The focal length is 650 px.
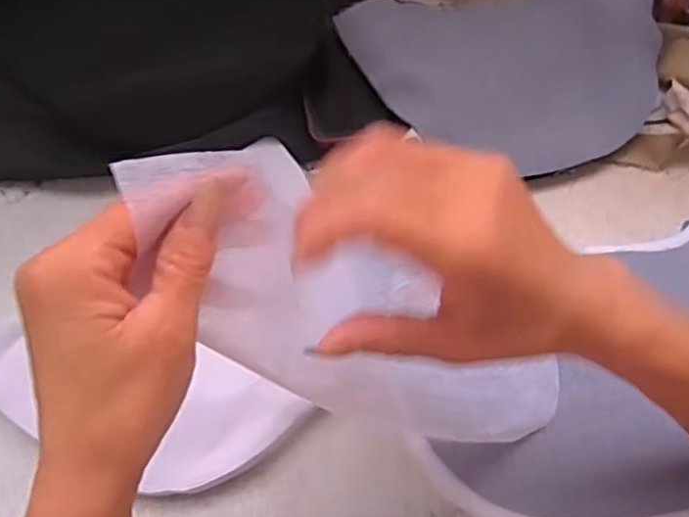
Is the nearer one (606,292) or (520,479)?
(606,292)

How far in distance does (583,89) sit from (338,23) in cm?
22.0

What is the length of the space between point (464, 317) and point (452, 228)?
0.132 feet

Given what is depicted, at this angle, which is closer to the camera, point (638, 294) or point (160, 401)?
point (160, 401)

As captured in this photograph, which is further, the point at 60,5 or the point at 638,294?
the point at 60,5

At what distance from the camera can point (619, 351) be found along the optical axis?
0.864ft

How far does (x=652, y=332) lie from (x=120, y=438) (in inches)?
8.42

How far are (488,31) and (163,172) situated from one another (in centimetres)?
41.2

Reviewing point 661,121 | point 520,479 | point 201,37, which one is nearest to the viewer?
point 520,479

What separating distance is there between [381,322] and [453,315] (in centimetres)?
2.8

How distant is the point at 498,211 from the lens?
0.23 metres

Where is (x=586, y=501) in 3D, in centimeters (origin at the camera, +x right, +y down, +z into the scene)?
(14.2, 14.3, 35.2)

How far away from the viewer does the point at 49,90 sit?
0.62 m

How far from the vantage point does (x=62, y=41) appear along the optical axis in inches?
24.70

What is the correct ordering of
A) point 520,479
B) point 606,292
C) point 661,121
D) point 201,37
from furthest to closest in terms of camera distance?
point 201,37, point 661,121, point 520,479, point 606,292

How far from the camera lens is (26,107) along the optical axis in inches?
24.30

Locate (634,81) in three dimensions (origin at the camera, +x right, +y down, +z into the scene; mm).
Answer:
(253, -152, 550)

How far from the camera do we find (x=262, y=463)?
1.579 feet

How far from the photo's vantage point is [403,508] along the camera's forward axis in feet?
1.48

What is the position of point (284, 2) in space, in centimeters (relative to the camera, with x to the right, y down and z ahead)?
(-4.8, -23.3, 66.2)

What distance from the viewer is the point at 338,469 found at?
0.47 m

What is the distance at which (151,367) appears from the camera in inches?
9.53

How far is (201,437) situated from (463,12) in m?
0.42
